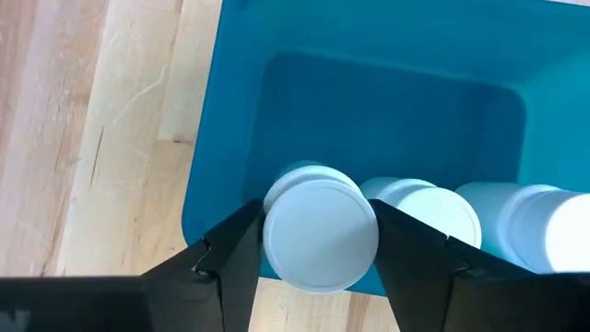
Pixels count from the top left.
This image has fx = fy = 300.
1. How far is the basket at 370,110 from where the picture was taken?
18.4 cm
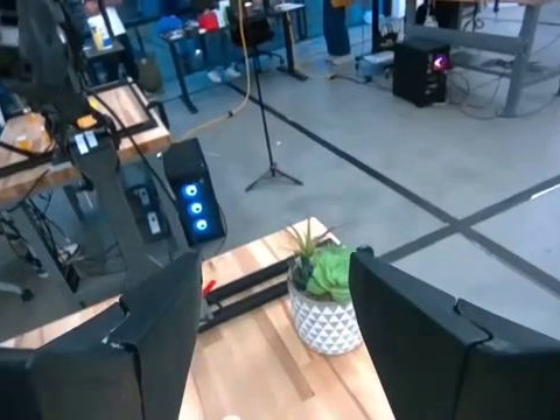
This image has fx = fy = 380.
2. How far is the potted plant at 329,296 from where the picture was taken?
57.3 cm
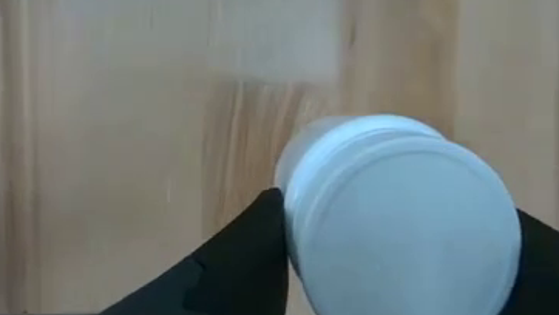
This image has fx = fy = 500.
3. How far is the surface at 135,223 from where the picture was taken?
16.5 cm
